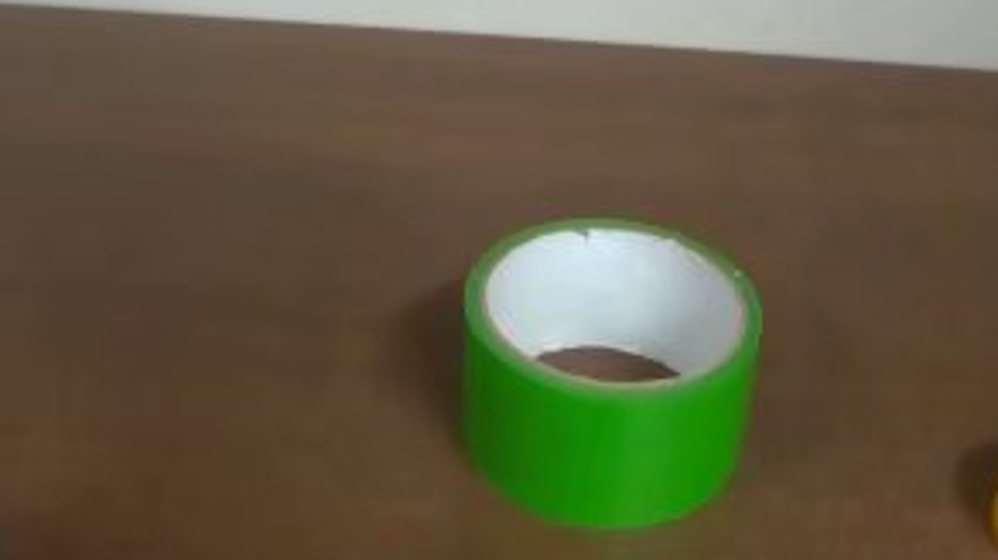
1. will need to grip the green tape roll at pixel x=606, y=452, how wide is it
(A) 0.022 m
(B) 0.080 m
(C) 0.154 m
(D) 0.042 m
B
